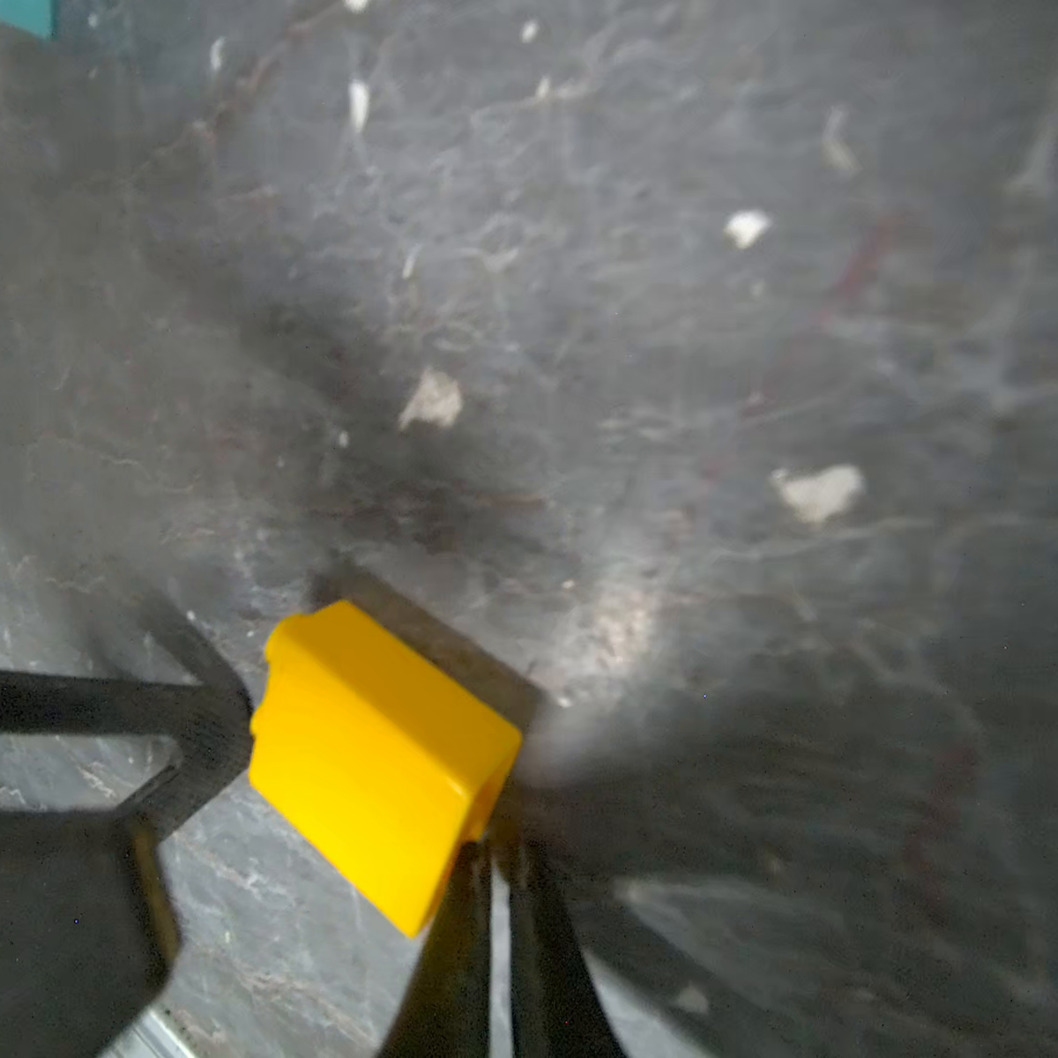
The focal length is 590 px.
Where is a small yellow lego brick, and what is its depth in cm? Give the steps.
Location: (383, 758)
Opposite edges: (305, 837), (434, 667)
Apparent size = sqrt((434 - 305)**2 + (837 - 667)**2) = 213 px
Real size ~ 3.3 cm
Depth = focal length * real size / apparent size = 590 * 3.3 / 213 = 9.1 cm
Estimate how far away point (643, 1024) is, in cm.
9.2
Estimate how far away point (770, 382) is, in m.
0.065
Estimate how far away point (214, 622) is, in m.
0.124
